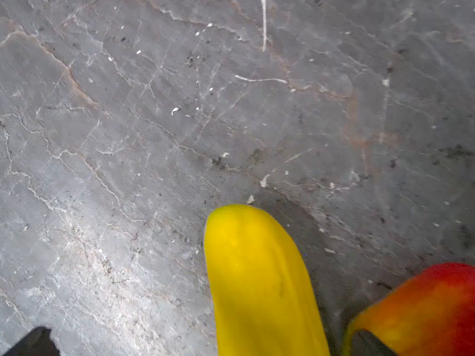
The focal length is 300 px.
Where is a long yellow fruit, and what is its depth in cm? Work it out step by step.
Position in the image: (273, 348)
Opposite edges: (217, 331), (319, 317)
Size in pixels = sqrt((319 - 217)^2 + (331 - 317)^2) = 103 px
Real size ≈ 4.7 cm
Depth = focal length * real size / size in pixels = 300 * 4.7 / 103 = 13.7 cm
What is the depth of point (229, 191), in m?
0.18
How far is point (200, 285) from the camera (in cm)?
18.0
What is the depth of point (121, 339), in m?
0.18
